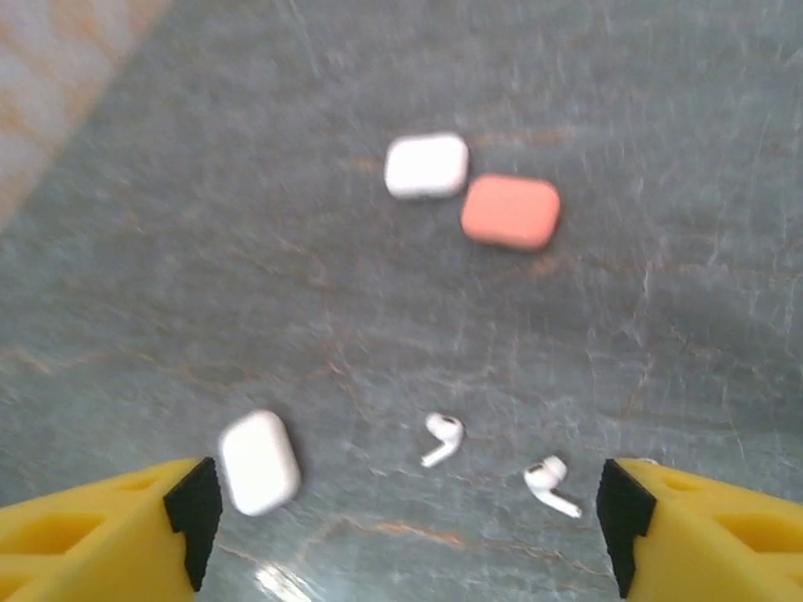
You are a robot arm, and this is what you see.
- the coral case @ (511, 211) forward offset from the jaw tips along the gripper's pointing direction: 23.1 cm.
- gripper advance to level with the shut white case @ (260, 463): 15.6 cm.
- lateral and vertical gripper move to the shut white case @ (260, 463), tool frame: 9.0 cm to the left, then 15.1 cm down.
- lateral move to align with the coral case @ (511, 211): 6.5 cm to the right.
